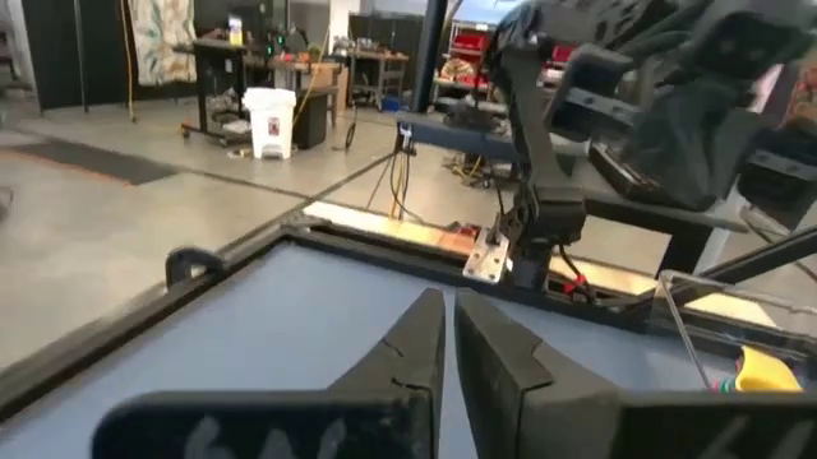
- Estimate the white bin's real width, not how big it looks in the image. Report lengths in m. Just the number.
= 0.36
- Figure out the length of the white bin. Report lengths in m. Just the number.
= 0.61
